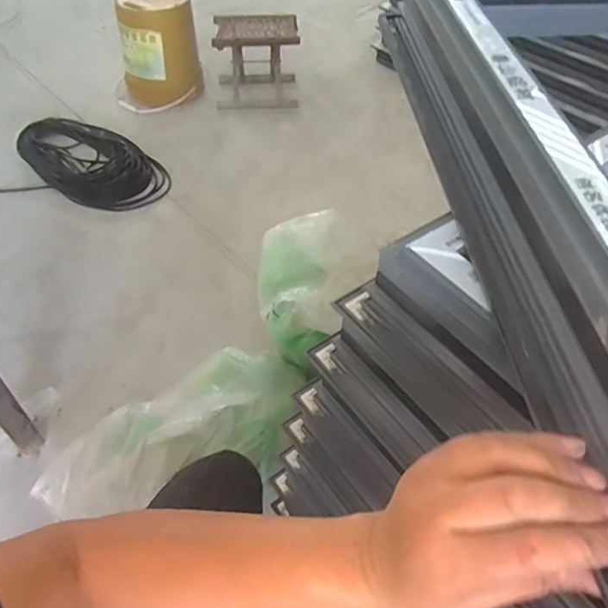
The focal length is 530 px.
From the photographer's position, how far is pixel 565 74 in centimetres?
66.9

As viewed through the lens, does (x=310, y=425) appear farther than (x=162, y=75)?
No

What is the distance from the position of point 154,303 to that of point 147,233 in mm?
259

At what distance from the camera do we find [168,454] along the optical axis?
917 millimetres

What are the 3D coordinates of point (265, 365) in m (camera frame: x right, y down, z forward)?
(-0.076, 0.120, 1.050)

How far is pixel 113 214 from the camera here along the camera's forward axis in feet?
5.038

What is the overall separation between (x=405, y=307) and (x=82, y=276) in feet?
3.709

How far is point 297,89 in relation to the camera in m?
2.106

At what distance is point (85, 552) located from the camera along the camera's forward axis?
1.120 feet

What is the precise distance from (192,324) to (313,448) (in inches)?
31.53

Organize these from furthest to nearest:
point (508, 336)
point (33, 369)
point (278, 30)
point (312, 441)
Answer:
1. point (278, 30)
2. point (33, 369)
3. point (312, 441)
4. point (508, 336)

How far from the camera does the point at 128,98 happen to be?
1.897 meters

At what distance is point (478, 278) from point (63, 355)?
43.40 inches

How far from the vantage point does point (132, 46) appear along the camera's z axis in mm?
1760

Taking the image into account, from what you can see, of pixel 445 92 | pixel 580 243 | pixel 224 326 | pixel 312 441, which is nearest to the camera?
pixel 580 243

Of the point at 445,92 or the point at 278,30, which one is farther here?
the point at 278,30

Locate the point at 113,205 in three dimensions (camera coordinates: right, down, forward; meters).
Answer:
(-0.563, -0.293, 1.555)

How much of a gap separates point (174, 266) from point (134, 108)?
0.835 metres

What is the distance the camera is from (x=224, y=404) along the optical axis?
0.986 m

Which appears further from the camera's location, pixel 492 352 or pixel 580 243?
pixel 492 352

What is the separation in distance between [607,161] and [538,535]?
1.218 feet

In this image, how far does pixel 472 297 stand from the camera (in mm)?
369

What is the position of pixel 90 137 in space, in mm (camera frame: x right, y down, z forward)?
(-702, -548, 1720)
